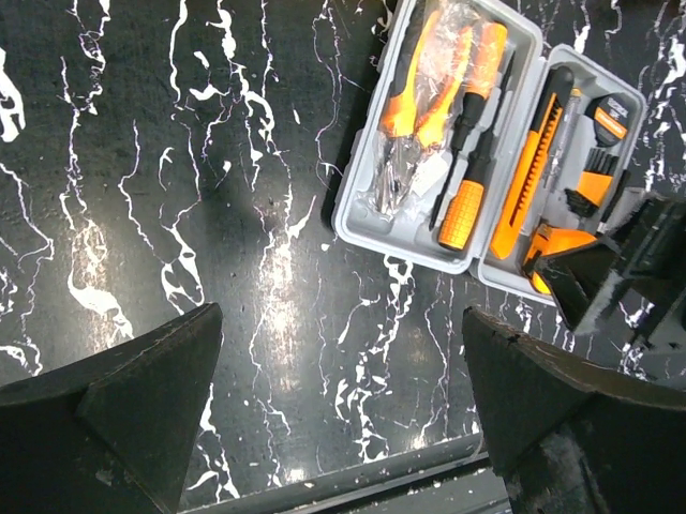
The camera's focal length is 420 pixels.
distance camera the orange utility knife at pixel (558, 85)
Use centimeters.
From where the picture was taken, the orange utility knife at pixel (558, 85) is about 33.3 cm away.
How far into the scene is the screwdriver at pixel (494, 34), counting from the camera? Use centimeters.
The depth of the screwdriver at pixel (494, 34) is 30.2 cm.
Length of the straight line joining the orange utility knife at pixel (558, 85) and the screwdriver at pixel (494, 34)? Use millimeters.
A straight line from the orange utility knife at pixel (558, 85) to the screwdriver at pixel (494, 34) would be 74 mm long.
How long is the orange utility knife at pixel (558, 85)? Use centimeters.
The estimate for the length of the orange utility knife at pixel (558, 85) is 16.3 cm.
